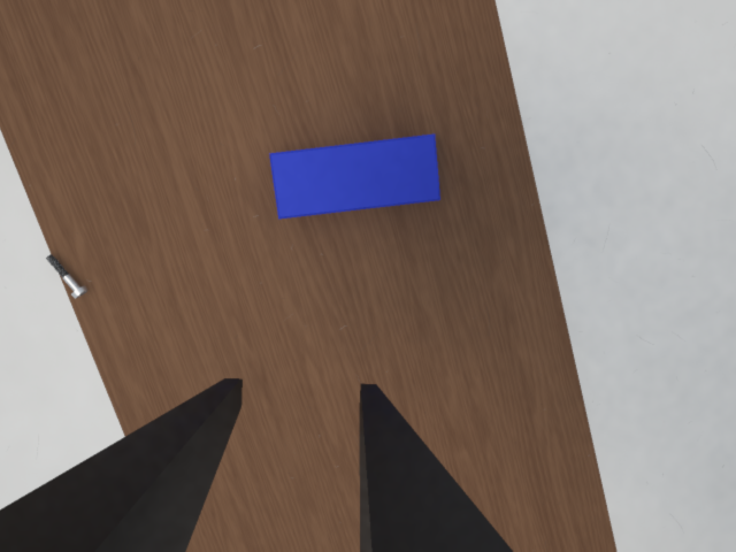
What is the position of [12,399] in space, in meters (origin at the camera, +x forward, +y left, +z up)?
(0.344, 0.245, -0.085)

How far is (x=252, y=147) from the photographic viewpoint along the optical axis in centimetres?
31.8

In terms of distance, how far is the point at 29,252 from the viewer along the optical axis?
0.33 m

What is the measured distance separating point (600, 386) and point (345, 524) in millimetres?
206

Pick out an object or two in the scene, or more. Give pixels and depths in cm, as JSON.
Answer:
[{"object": "block", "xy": [355, 176], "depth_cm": 29.6}, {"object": "bolt", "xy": [67, 277], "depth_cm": 32.1}]

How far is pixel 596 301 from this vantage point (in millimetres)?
347

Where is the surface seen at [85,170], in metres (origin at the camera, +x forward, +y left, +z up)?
(0.316, 0.178, 0.066)

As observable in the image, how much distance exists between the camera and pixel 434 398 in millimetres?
353

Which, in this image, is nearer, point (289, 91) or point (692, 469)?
point (289, 91)

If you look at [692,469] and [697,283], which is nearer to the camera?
[697,283]

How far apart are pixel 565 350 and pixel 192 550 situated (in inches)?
11.88

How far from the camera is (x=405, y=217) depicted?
32.9cm

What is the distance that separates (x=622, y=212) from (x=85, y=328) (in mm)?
362

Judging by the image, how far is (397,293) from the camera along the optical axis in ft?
1.11

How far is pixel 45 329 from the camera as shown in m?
0.34

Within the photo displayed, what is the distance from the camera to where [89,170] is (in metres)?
0.32

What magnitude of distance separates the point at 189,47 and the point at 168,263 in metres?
0.13
